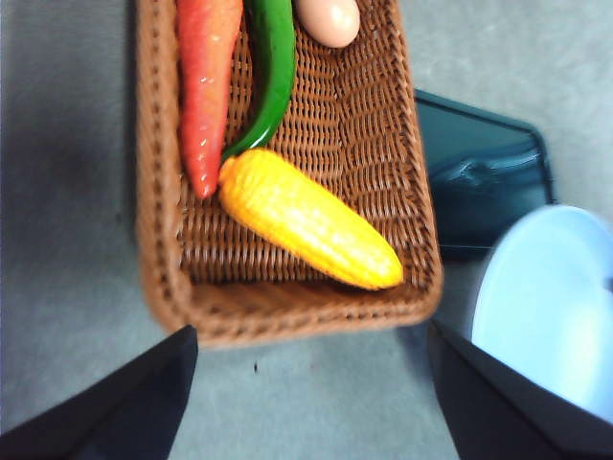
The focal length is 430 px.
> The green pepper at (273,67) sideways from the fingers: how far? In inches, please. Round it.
From here, 1 in to the left.
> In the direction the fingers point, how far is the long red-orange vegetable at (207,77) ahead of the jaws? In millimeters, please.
The long red-orange vegetable at (207,77): 177 mm.
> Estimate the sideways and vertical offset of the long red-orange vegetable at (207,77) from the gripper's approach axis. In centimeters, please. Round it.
To center the long red-orange vegetable at (207,77) on the tool axis, the gripper moves 7 cm to the left and 7 cm up.
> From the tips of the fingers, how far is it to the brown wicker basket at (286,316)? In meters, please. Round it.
The fingertips are 0.11 m from the brown wicker basket at (286,316).
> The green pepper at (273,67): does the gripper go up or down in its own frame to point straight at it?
In the tool frame, the vertical direction toward the green pepper at (273,67) is up.
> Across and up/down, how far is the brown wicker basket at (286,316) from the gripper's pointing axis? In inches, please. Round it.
To center the brown wicker basket at (286,316) on the tool axis, the gripper moves 1 in to the left and 2 in down.
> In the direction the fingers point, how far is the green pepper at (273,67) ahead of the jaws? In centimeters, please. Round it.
About 21 cm, forward only.
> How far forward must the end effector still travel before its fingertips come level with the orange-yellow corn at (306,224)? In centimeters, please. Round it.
That'd be 14 cm.
